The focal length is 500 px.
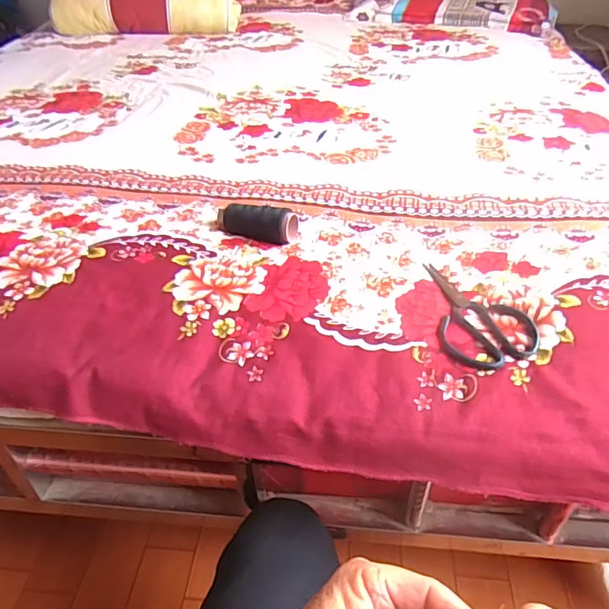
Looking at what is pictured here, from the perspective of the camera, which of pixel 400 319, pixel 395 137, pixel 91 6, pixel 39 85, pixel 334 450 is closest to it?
pixel 334 450

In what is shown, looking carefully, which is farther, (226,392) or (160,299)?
(160,299)

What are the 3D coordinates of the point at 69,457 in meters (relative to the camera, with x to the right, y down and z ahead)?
(-0.296, 0.193, 0.631)

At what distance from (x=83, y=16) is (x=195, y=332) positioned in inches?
59.62

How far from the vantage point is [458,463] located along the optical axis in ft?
1.609

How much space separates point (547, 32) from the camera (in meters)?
1.565

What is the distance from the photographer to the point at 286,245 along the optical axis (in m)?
0.679

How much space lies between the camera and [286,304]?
59.2 centimetres

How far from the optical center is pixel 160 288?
60.6 cm

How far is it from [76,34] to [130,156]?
0.995 m

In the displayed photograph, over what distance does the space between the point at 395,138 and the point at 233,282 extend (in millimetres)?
537

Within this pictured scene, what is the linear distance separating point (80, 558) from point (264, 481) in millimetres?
550

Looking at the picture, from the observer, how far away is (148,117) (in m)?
1.091

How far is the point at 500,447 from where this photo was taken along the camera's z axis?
0.487m

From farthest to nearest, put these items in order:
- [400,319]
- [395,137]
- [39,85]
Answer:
1. [39,85]
2. [395,137]
3. [400,319]

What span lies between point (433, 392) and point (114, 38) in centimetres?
161.9

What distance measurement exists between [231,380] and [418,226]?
0.358 meters

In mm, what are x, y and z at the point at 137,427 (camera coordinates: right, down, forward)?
(-176, 129, 524)

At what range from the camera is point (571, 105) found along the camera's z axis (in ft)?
3.663

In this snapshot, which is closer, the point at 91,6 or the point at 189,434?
the point at 189,434

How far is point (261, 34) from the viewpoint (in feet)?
5.162

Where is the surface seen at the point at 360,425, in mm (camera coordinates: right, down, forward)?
(56, 122, 506)

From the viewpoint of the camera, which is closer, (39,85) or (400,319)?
(400,319)
